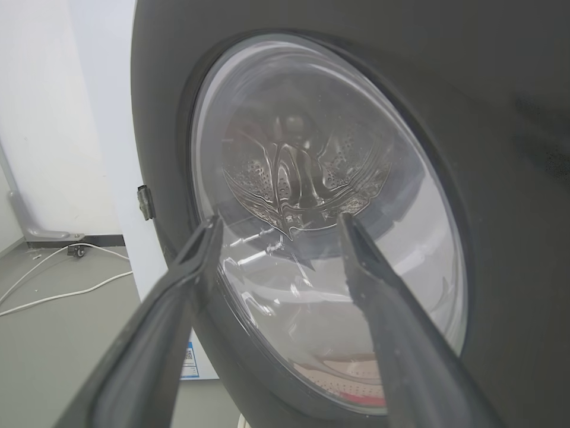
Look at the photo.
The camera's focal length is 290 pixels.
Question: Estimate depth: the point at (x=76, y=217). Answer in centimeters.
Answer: That's 109.0 centimeters.

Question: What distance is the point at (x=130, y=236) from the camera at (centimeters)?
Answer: Close to 46.0 centimeters.

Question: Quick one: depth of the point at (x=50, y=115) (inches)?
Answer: Estimated at 36.1 inches.

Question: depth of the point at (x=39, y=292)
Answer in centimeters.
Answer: Maybe 92.3 centimeters.

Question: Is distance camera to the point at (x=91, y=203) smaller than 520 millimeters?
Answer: no

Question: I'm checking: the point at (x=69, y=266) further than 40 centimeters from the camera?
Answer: yes

